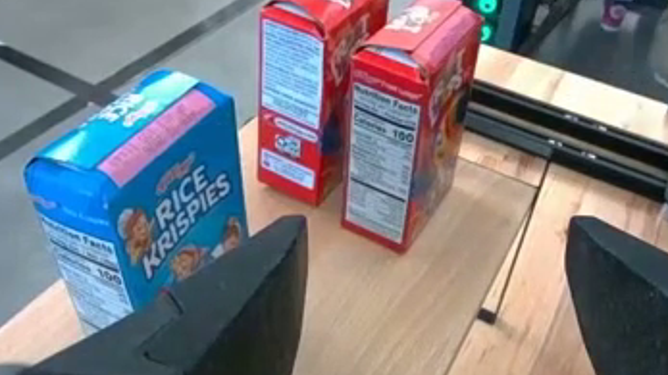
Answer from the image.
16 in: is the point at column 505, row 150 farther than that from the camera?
Yes
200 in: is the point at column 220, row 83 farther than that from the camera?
No
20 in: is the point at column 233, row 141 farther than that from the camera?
No
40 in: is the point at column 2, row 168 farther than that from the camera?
Yes
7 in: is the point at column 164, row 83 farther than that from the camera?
Yes
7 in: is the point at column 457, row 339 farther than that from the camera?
Yes
